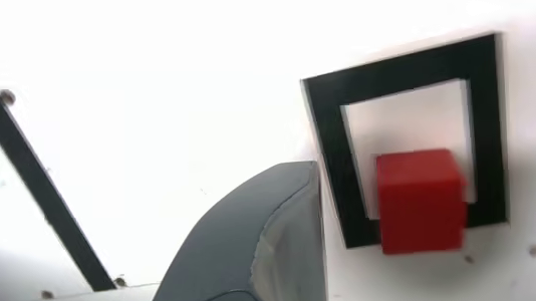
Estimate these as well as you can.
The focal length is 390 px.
Not the length, the width: how wide is the red cube near x=421, y=184 in centimetres? Round it.
=> around 4 cm
